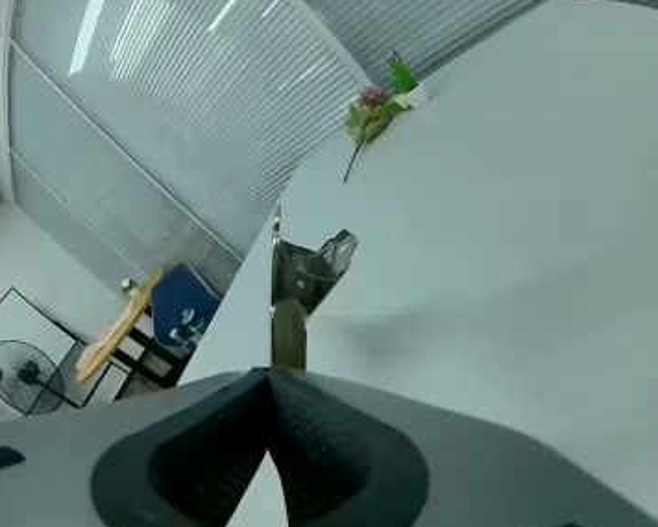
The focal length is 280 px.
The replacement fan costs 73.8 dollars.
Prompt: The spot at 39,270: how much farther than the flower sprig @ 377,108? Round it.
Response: 128 cm

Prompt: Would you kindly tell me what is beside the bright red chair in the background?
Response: The chair in the background is actually dark blue rather than bright red, and it is beside a wooden-topped table.

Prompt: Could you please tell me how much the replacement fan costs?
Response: The replacement fan costs 73.8 dollars.

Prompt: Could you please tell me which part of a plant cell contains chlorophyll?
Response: The chloroplasts

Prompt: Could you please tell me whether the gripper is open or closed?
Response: The gripper's fingertips are closed together.

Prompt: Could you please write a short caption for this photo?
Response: A gripper holds a shiny metal object over a white surface, with a flower sprig and a potted plant nearby.

